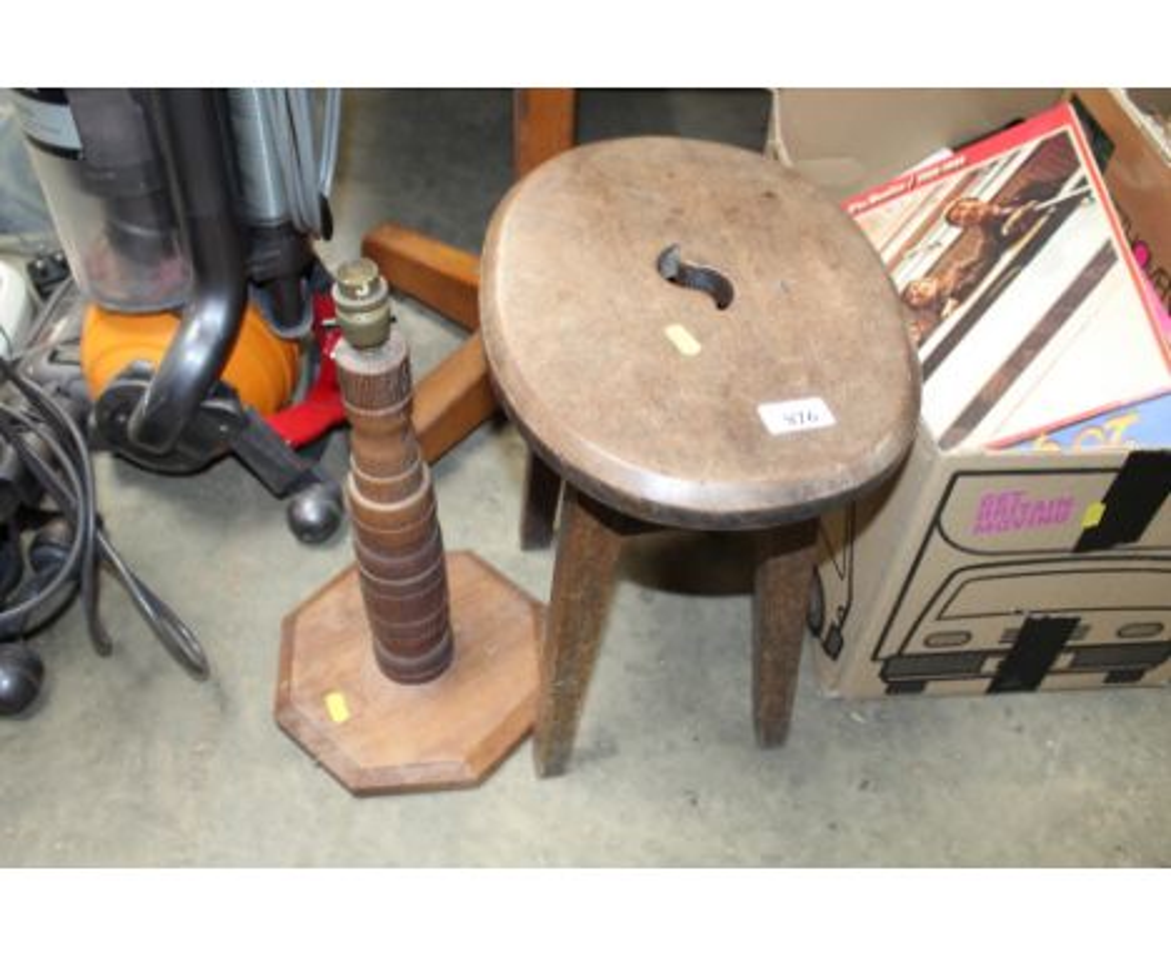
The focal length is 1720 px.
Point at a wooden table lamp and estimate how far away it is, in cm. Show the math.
Location: (401, 601)
Endpoints: (361, 261), (421, 787)
Size in pixels = √((421 − 361)² + (787 − 261)²) = 529 px
Actual size ≈ 45.6 cm
Depth = focal length × actual size / size in pixels = 1720 × 45.6 / 529 = 148.3 cm
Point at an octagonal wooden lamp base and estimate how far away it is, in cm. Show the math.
Location: (411, 714)
Endpoints: (276, 714), (536, 661)
Size in pixels = √((536 − 276)² + (714 − 661)²) = 265 px
Actual size ≈ 23.2 cm
Depth = focal length × actual size / size in pixels = 1720 × 23.2 / 265 = 150.6 cm
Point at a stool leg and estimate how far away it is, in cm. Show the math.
Location: (574, 624)
Endpoints: (549, 774), (594, 501)
Size in pixels = √((594 − 549)² + (774 − 501)²) = 277 px
Actual size ≈ 21.1 cm
Depth = focal length × actual size / size in pixels = 1720 × 21.1 / 277 = 131.0 cm
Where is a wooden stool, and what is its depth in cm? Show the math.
Location: (691, 379)
Endpoints: (681, 143), (761, 744)
Size in pixels = √((761 − 681)² + (744 − 143)²) = 606 px
Actual size ≈ 43.2 cm
Depth = focal length × actual size / size in pixels = 1720 × 43.2 / 606 = 122.6 cm
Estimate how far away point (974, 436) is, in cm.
132.4
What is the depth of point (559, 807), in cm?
147.9
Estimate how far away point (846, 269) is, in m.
1.274
